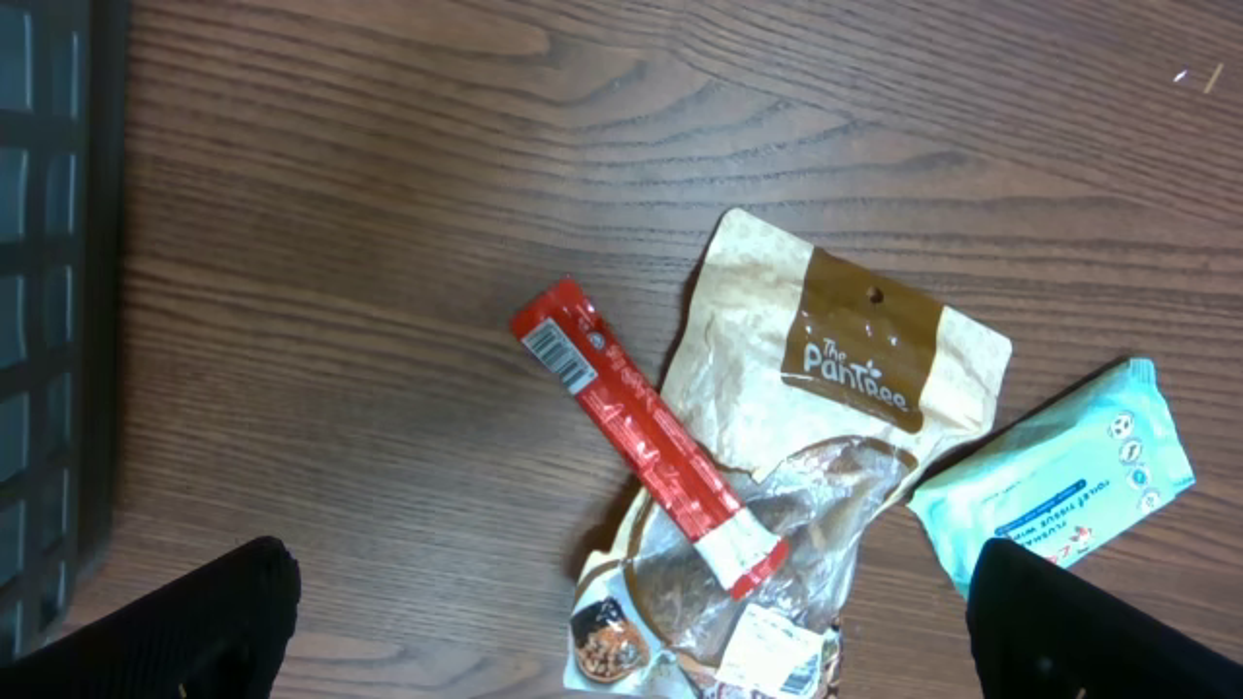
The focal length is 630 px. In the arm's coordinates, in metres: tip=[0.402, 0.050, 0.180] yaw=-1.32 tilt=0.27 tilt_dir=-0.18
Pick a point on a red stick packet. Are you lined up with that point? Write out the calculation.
Red stick packet: pixel (558, 327)
Spot straight below the gripper: (574, 344)
Gap right in the image ~ -0.007 m
Gap up in the image ~ 0.008 m
Image right, in the arm's axes = (cos(yaw), sin(yaw)) = (cos(-1.32), sin(-1.32)) = (0.248, -0.969)
Image up, in the arm's axes = (-sin(yaw), cos(yaw)) = (0.969, 0.248)
Move = gap right * image right + gap up * image up = -0.007 * (0.248, -0.969) + 0.008 * (0.969, 0.248) = (0.006, 0.009) m
New position = tip + move = (0.402, 0.050) + (0.006, 0.009) = (0.408, 0.059) m
Distance to move = sqrt(0.006**2 + 0.009**2) = 0.011 m
Lined up (within 0.02 m)? 0.011 < 0.02, so yes
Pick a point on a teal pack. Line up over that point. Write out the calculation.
Teal pack: pixel (1084, 466)
Spot straight below the gripper: (574, 344)
Gap right in the image ~ 0.239 m
Gap up in the image ~ -0.060 m
Image right, in the arm's axes = (cos(yaw), sin(yaw)) = (cos(-1.32), sin(-1.32)) = (0.248, -0.969)
Image up, in the arm's axes = (-sin(yaw), cos(yaw)) = (0.969, 0.248)
Move = gap right * image right + gap up * image up = 0.239 * (0.248, -0.969) + (-0.060) * (0.969, 0.248) = (0.001, -0.246) m
New position = tip + move = (0.402, 0.050) + (0.001, -0.246) = (0.403, -0.196) m
Distance to move = sqrt(0.001**2 + (-0.246)**2) = 0.246 m
Lined up to begin with (within 0.02 m)? 0.246 >= 0.02, so no
